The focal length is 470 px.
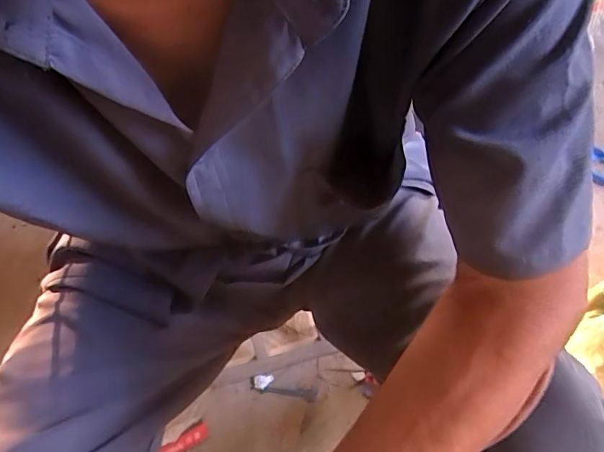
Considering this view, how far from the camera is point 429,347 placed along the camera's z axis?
0.276m

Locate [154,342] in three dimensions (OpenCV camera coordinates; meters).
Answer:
(-0.133, 0.105, 0.424)

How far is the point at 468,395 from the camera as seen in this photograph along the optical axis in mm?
255

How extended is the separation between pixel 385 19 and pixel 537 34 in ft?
0.228

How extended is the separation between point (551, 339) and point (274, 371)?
0.565 m

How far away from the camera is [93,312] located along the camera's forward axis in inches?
16.23

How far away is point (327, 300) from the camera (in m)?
0.462

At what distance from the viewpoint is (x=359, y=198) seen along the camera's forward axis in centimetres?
30.5

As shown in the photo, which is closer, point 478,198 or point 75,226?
point 478,198

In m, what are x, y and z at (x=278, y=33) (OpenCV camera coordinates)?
(-0.010, -0.082, 0.201)

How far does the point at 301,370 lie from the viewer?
778 mm

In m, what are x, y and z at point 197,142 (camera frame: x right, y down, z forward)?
(-0.055, -0.044, 0.247)

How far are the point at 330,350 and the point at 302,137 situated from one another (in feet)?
1.868

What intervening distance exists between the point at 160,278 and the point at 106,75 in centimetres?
26.8

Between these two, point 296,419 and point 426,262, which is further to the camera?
point 296,419

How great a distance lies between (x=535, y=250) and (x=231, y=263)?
0.934ft

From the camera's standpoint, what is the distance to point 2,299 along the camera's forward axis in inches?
34.57

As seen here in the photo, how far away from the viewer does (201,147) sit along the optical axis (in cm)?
24.7

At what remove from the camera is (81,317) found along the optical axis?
1.332 feet

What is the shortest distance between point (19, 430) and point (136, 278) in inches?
6.04

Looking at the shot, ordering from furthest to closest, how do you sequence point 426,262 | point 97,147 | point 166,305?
point 166,305
point 426,262
point 97,147

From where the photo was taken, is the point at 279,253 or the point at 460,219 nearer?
the point at 460,219

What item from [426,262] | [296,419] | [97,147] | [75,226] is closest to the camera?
[97,147]
